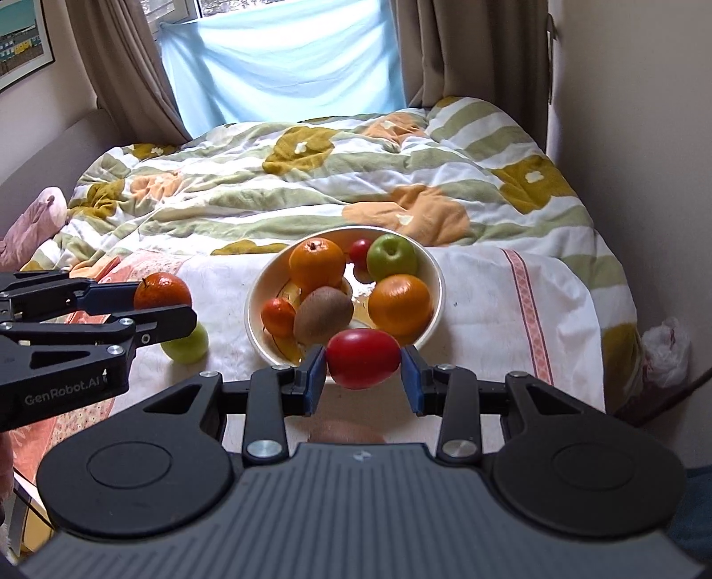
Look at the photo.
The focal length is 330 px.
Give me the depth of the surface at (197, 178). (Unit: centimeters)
101.6

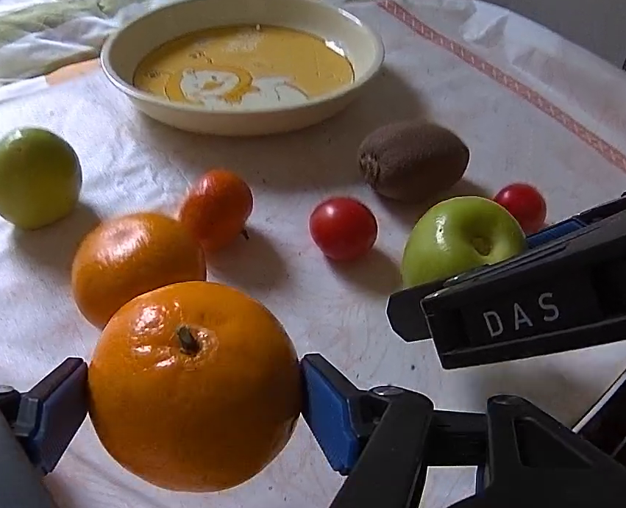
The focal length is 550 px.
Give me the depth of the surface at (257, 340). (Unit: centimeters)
13.2

